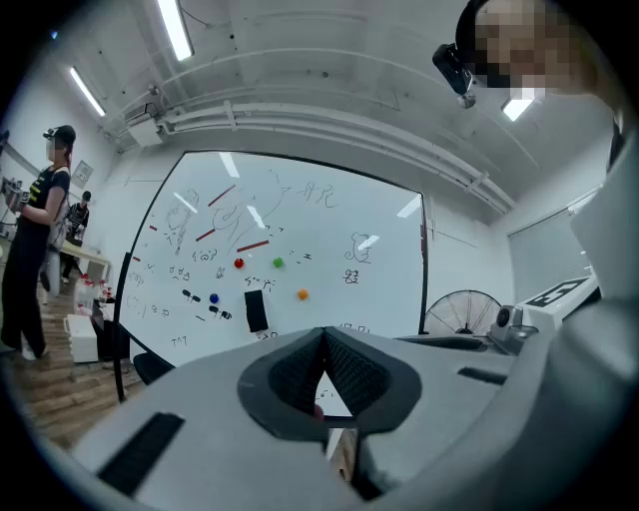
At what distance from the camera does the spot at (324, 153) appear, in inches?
56.0 in

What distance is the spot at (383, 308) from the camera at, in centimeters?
44.0 cm

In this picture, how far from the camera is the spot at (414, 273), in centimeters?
48.1 cm

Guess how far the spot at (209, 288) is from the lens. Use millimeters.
408 mm

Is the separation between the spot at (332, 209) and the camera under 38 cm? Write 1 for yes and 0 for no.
0

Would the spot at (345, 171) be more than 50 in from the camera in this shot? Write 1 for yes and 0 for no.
0

